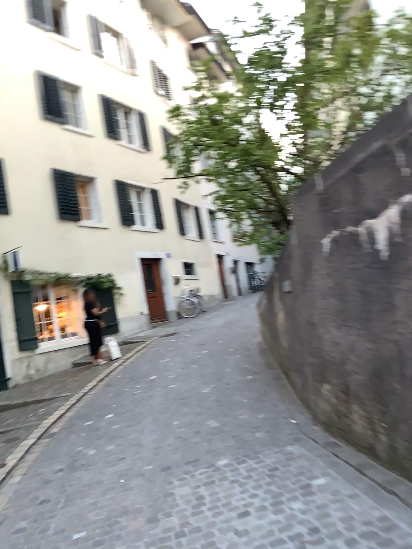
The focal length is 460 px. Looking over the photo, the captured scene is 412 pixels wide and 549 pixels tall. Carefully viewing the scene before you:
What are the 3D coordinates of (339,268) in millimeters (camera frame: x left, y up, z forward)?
(-1055, 4, 3598)

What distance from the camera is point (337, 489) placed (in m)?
2.93

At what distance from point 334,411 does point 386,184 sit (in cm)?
190

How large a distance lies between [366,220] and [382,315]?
0.65 meters

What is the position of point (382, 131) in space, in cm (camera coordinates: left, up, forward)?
(-114, 88, 293)

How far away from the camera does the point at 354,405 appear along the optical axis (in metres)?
3.42

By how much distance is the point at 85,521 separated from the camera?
3.15 metres

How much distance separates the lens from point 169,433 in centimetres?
475

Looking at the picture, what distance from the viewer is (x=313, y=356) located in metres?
4.21

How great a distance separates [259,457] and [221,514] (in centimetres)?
87

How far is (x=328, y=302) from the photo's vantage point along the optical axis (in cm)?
382

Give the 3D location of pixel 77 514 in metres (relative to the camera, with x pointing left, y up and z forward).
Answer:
(0.92, -1.77, 3.28)

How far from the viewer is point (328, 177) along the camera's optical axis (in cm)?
375

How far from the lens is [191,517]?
2.94m

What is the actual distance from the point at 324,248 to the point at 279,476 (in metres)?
1.82

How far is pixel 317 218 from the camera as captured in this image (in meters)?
3.94
